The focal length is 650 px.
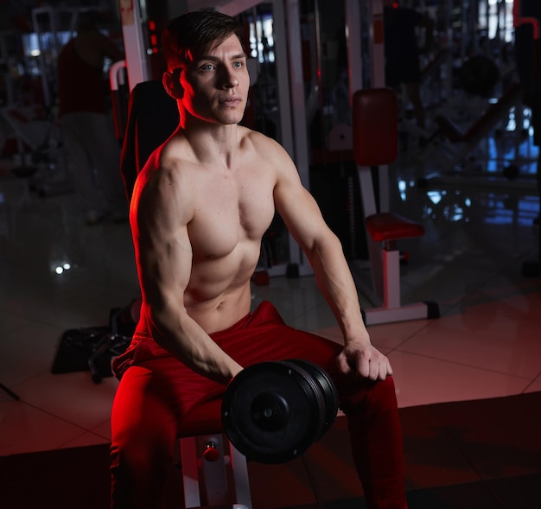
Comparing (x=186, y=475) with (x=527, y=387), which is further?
(x=527, y=387)

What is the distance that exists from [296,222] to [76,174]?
3.97 m

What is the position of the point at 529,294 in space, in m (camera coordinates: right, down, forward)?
(1.23, 0.19, 3.08)

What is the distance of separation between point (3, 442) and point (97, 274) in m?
1.87

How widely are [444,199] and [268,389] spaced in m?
4.33

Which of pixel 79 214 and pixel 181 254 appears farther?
pixel 79 214

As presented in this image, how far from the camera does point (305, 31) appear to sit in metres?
8.99

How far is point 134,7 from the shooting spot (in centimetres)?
200

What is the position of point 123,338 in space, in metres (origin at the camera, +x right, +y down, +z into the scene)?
(-0.59, 0.33, 2.60)

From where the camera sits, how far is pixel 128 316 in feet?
9.24

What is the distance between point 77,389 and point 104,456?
1.74 feet

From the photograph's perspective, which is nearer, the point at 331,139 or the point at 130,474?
the point at 130,474

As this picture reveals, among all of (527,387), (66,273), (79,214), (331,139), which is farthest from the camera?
(79,214)

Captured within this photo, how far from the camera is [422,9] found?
8.52 metres

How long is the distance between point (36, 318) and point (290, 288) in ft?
4.19

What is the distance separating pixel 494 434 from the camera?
1931mm

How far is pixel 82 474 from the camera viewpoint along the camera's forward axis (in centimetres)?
186

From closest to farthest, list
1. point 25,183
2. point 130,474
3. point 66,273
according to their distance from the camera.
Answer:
point 130,474
point 66,273
point 25,183

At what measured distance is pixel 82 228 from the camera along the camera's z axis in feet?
16.5

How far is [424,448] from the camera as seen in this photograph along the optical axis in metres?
1.89

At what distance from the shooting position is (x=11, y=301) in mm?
3451

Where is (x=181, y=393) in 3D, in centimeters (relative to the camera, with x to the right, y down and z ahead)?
(-18, 28, 129)

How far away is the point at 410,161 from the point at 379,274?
13.1ft
